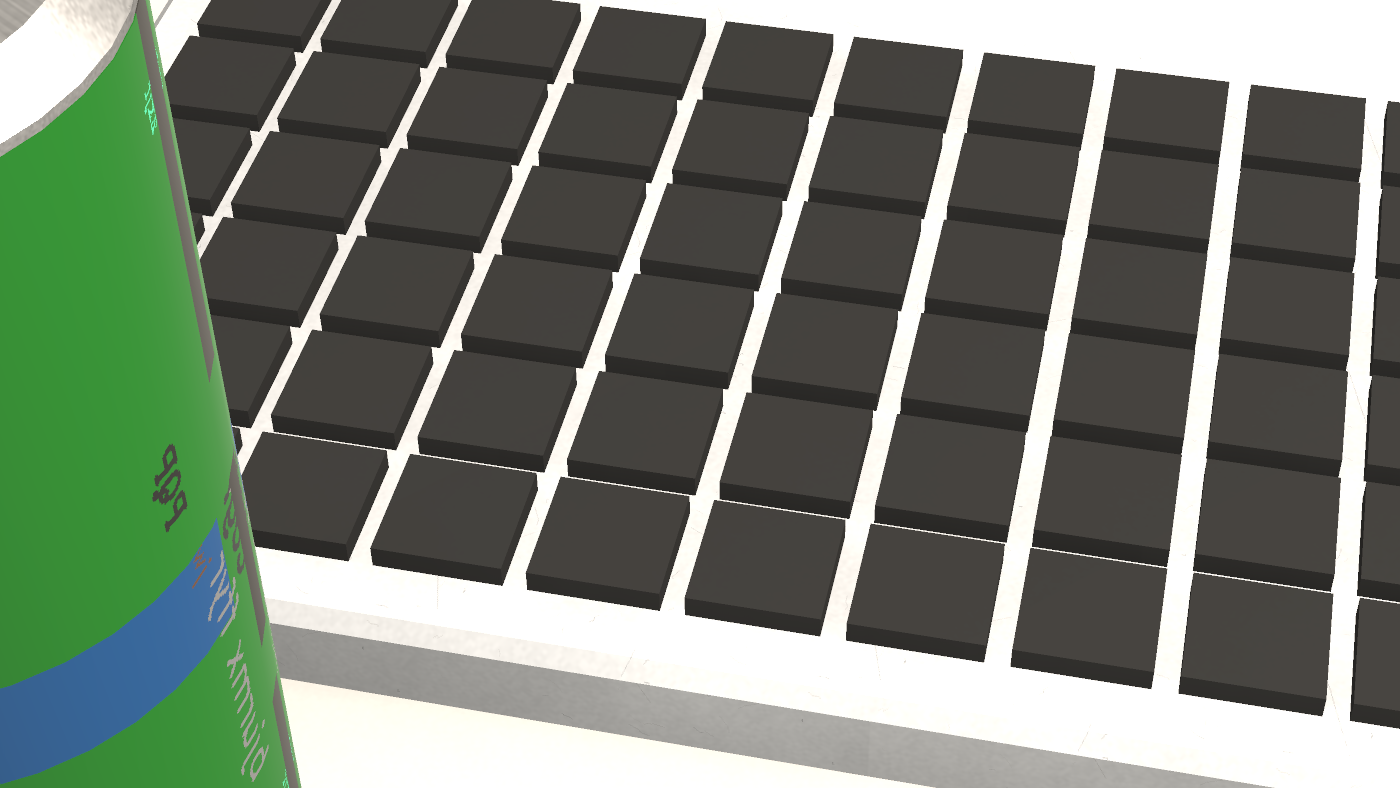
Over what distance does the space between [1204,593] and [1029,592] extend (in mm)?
20

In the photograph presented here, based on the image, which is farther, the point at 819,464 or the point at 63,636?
the point at 819,464

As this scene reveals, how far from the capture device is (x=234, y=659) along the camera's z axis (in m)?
0.238

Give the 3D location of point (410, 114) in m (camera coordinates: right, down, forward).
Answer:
(-0.041, -0.040, 0.374)

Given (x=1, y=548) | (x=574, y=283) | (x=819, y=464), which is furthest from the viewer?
(x=574, y=283)

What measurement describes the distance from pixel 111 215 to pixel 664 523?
125 millimetres

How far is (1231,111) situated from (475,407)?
120 mm

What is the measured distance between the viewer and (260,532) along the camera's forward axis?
0.312m

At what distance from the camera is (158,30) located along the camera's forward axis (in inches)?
15.33

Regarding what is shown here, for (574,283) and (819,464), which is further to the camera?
(574,283)

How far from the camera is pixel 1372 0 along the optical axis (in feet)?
1.360

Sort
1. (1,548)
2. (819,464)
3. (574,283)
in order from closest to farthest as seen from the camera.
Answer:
(1,548), (819,464), (574,283)

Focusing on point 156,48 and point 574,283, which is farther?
point 574,283

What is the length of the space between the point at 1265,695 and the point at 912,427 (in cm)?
5.6

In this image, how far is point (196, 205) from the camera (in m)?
0.357

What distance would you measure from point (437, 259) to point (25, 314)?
0.155 meters

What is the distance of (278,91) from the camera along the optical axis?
14.84 inches

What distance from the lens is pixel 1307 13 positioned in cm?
41.2

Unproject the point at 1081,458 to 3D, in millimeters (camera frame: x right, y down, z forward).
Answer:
(46, 8, 319)

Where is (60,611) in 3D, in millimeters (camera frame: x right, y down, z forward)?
(-52, 18, 213)

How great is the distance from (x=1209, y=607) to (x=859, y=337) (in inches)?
2.36

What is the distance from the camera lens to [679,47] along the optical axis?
38.0cm

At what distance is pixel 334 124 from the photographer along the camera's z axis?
36.8 centimetres
